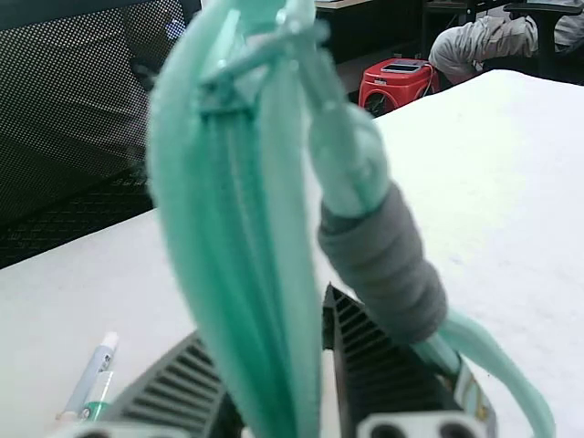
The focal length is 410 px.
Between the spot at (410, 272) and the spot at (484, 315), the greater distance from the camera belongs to the spot at (484, 315).
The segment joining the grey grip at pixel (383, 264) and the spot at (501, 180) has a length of 36.5 cm.
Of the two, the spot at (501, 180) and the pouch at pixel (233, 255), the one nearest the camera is the pouch at pixel (233, 255).
